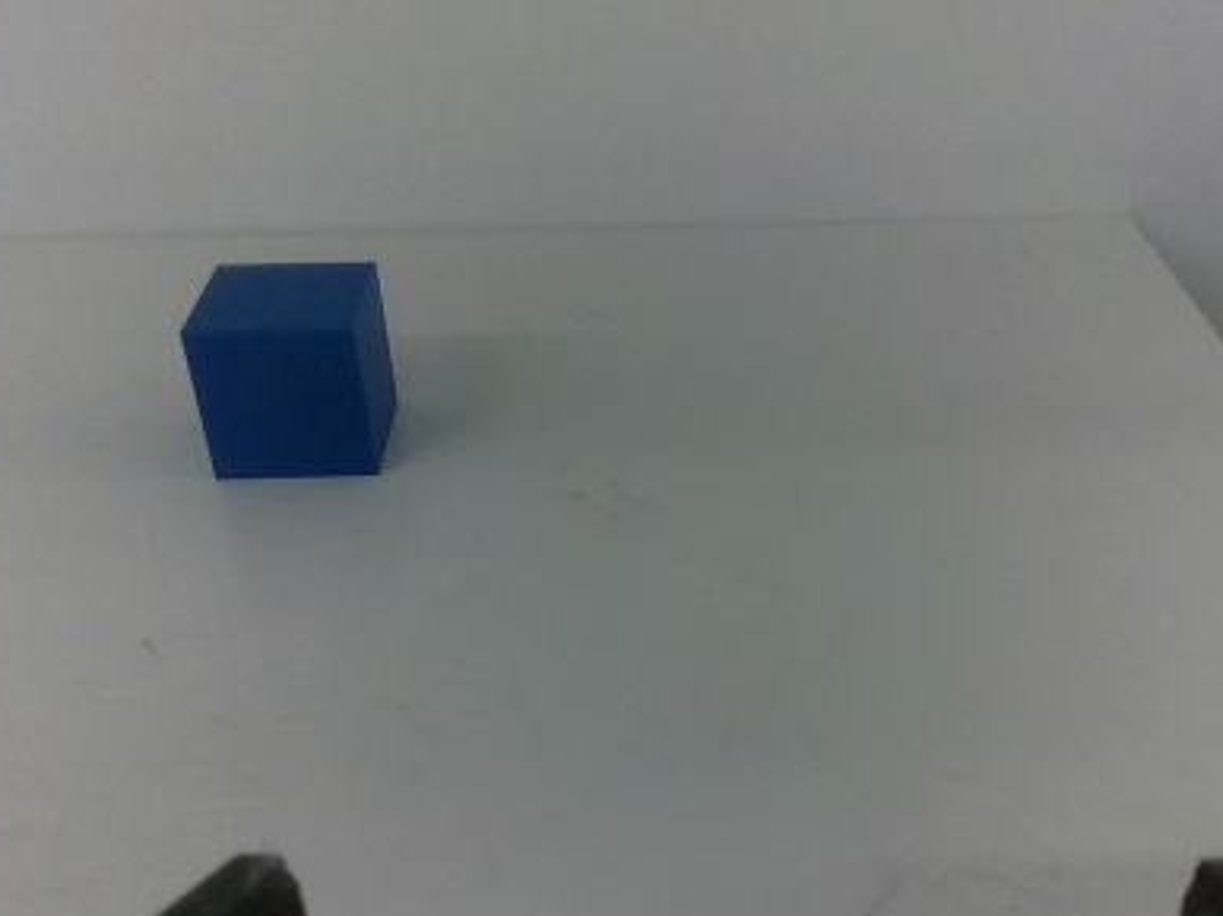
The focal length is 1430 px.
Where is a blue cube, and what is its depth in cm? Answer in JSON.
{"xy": [293, 369], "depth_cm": 43.4}
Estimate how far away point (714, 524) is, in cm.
43.6
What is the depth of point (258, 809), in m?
0.339
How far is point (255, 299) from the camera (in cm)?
44.1
